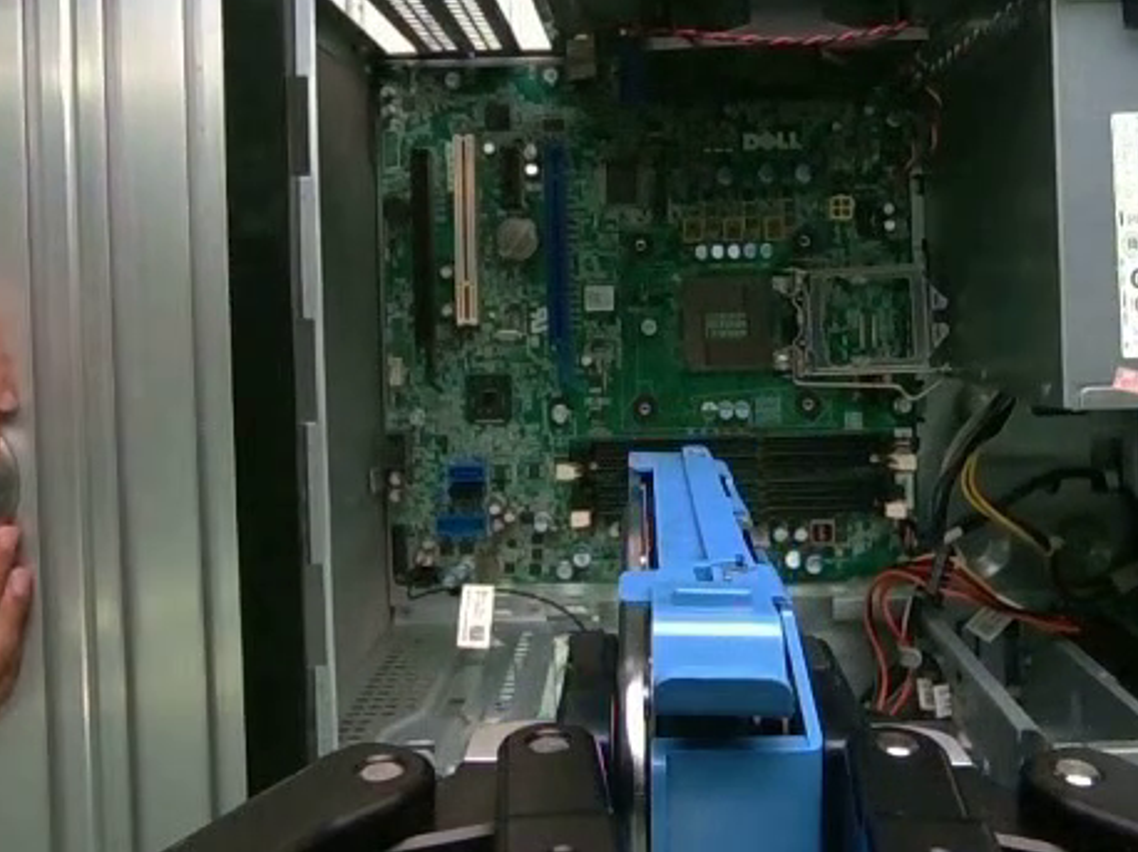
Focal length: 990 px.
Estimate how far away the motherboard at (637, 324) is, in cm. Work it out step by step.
Physical size ≈ 24.6 cm
Edges: (387, 331), (933, 316)
Apparent size = √((933 − 387)² + (331 − 316)²) = 546 px
Distance from the camera = focal length × physical size ÷ apparent size = 990 × 24.6 ÷ 546 = 44.6 cm
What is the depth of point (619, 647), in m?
0.138
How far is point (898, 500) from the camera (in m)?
0.434
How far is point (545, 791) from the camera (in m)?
0.098
